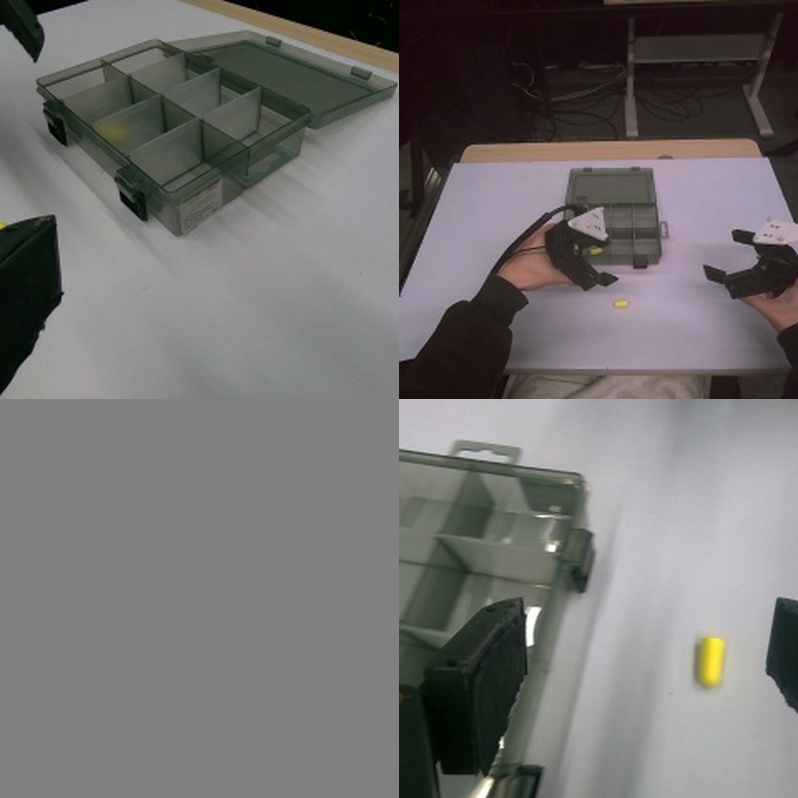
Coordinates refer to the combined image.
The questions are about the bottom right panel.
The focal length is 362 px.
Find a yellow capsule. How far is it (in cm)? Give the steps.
Pixel: (712, 662)
Endpoints: (708, 687), (714, 638)
Span in pixels = sqrt((714 - 708)^2 + (687 - 638)^2) = 49 px
True span ≈ 2.5 cm
Distance = focal length * true span / span in pixels = 362 * 2.5 / 49 = 18.5 cm
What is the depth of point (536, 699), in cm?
18.5
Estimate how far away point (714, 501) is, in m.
0.234
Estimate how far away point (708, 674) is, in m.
0.183
